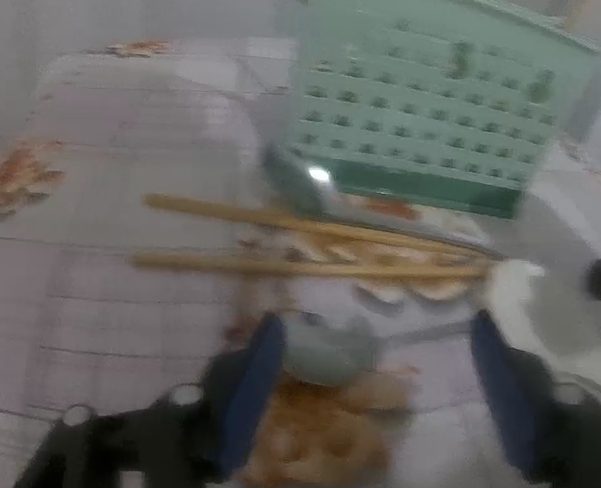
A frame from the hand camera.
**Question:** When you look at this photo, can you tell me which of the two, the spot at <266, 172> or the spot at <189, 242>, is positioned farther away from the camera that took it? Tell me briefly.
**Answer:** Farther: the spot at <266, 172>

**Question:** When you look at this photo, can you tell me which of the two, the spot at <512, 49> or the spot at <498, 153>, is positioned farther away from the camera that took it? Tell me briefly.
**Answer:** Farther: the spot at <498, 153>

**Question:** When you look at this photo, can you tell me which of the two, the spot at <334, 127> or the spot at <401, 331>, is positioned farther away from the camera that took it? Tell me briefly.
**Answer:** Farther: the spot at <334, 127>

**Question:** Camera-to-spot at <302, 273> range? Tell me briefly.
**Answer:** Depth: 20.8 cm.

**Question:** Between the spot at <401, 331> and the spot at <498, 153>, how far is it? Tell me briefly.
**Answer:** Roughly 13.6 cm.

